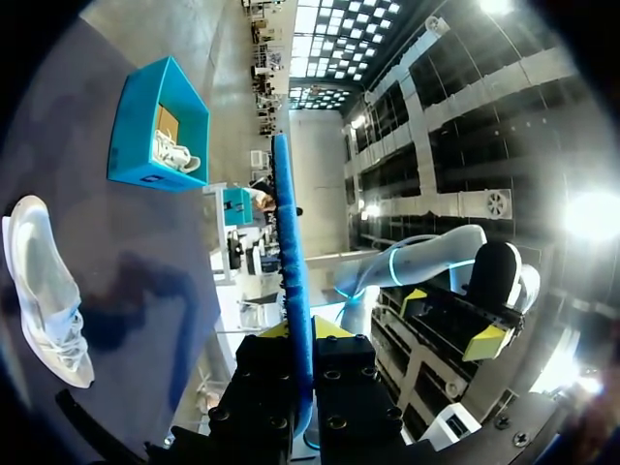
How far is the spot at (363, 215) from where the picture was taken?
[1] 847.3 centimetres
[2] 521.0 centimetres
1
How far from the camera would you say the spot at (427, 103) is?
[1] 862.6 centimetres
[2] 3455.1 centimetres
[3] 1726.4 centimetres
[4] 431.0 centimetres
4
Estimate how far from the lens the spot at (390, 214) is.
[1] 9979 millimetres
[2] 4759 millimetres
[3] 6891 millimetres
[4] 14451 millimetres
3
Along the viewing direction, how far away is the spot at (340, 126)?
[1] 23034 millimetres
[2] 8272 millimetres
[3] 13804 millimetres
2
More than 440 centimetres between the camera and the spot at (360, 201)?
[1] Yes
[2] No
1
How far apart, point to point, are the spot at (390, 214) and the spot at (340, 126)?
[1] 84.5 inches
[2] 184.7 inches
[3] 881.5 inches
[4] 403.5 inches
2
